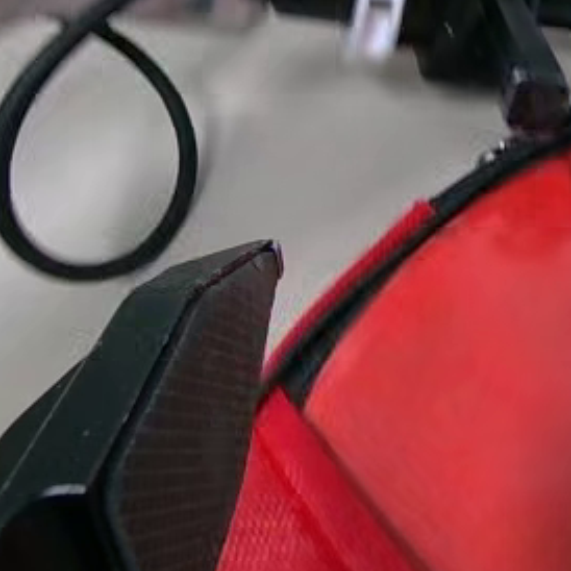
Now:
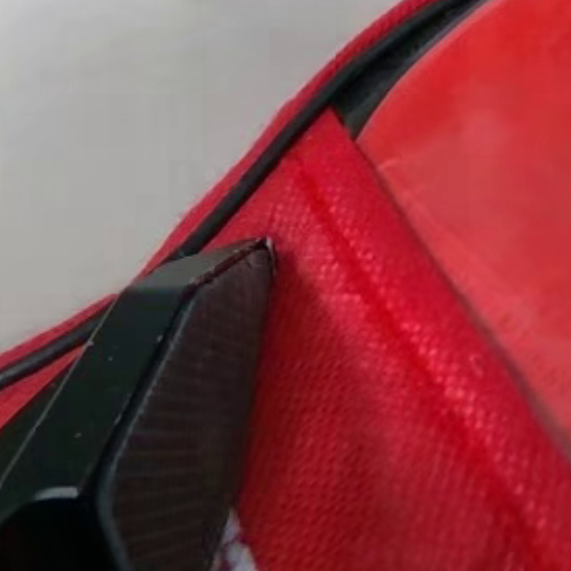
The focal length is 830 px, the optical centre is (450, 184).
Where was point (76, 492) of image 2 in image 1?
on the gripper
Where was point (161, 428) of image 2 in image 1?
on the gripper
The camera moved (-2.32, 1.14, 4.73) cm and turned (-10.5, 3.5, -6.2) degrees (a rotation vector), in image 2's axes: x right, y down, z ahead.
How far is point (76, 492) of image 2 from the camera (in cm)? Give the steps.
Same point in image 1: it moves with the camera, so can't triangulate
Estimated depth ≈ 5.9 cm
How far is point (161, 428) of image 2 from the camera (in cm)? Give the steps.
Same point in image 1: it moves with the camera, so can't triangulate
Estimated depth ≈ 7.0 cm
